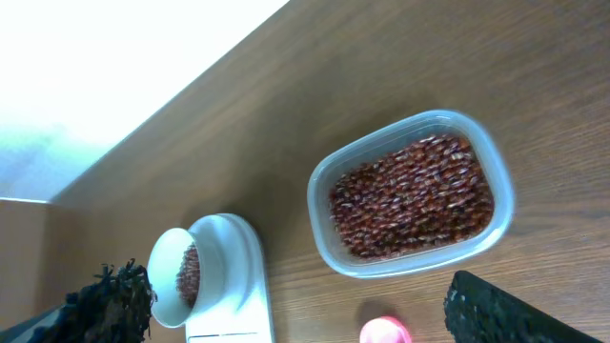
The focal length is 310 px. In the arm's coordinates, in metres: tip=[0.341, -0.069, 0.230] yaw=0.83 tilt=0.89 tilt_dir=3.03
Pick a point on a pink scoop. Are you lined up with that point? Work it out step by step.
Pink scoop: at (384, 330)
Spot straight below the gripper: (435, 265)
Gap right in the picture ≈ -0.069 m
Gap up in the picture ≈ -0.065 m
Picture right, in the arm's axes = (cos(yaw), sin(yaw)) = (cos(0.83), sin(0.83)) = (0.675, 0.738)
Picture up, in the arm's axes = (-sin(yaw), cos(yaw)) = (-0.738, 0.675)
Move = gap right · picture right + gap up · picture up = -0.069 · (0.675, 0.738) + (-0.065) · (-0.738, 0.675) = (0.001, -0.095) m
New position = tip + move = (0.341, -0.069) + (0.001, -0.095) = (0.342, -0.164) m
Distance to move = √(0.001² + (-0.095)²) = 0.095 m
Lined up (within 0.02 m)? 0.095 ≥ 0.02, so no
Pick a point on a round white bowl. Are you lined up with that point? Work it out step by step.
Round white bowl: at (172, 312)
Spot straight below the gripper: (435, 265)
Gap right in the picture ≈ -0.331 m
Gap up in the picture ≈ -0.071 m
Picture right, in the arm's axes = (cos(yaw), sin(yaw)) = (cos(0.83), sin(0.83)) = (0.675, 0.738)
Picture up, in the arm's axes = (-sin(yaw), cos(yaw)) = (-0.738, 0.675)
Move = gap right · picture right + gap up · picture up = -0.331 · (0.675, 0.738) + (-0.071) · (-0.738, 0.675) = (-0.171, -0.292) m
New position = tip + move = (0.341, -0.069) + (-0.171, -0.292) = (0.170, -0.361) m
Distance to move = √((-0.171)² + (-0.292)²) = 0.338 m
Lined up (within 0.02 m)? 0.338 ≥ 0.02, so no
